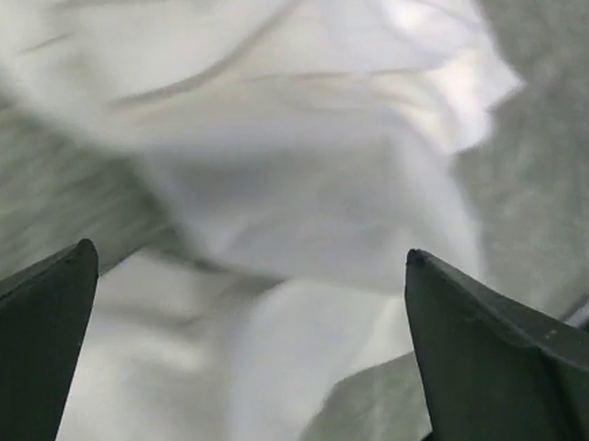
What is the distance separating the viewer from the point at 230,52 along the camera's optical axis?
216 millimetres

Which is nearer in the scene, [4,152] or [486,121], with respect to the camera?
[4,152]

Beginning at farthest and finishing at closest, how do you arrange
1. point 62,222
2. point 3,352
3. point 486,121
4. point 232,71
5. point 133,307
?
1. point 486,121
2. point 133,307
3. point 62,222
4. point 232,71
5. point 3,352

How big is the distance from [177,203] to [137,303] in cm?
5.6

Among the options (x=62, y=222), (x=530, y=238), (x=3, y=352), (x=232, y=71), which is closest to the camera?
(x=3, y=352)

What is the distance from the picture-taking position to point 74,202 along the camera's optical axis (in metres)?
0.256

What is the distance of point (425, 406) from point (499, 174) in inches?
6.95

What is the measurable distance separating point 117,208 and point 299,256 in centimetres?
9.6

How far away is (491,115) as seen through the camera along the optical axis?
15.63 inches

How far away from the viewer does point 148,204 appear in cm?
27.5

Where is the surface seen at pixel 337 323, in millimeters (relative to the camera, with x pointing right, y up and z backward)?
(20, -48, -251)

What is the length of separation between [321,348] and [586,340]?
16.9cm

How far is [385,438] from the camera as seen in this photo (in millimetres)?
369

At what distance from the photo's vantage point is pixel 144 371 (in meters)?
0.253

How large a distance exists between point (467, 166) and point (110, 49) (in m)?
0.271

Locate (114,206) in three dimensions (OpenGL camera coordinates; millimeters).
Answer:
(-91, 7, -266)

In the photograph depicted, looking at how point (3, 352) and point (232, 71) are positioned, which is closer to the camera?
point (3, 352)

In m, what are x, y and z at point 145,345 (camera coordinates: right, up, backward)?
(-0.072, -0.060, -0.257)

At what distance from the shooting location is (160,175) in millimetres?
266

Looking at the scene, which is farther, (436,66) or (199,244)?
(436,66)

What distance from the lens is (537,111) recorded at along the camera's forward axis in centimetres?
42.3

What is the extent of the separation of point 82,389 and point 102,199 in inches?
3.54

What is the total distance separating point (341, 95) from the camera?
24.3cm
